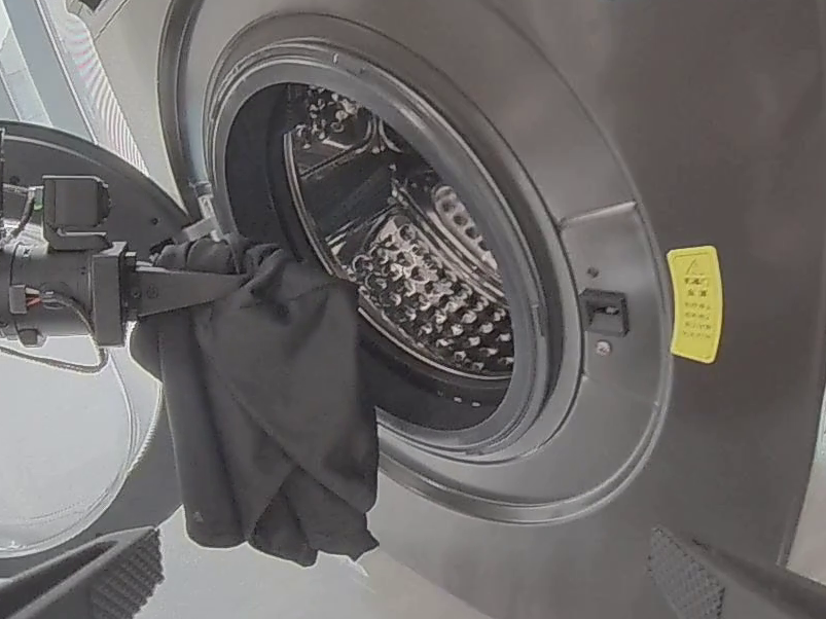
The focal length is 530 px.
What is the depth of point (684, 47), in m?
0.15
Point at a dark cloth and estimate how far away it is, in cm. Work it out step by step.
Pixel: (271, 410)
Endpoints: (168, 416), (363, 384)
Apparent size = √((363 − 168)² + (416 − 384)²) = 198 px
Actual size ≈ 13.0 cm
Depth = focal length × actual size / apparent size = 530 × 13.0 / 198 = 34.8 cm
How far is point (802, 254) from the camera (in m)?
0.16
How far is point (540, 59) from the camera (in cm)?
19.4
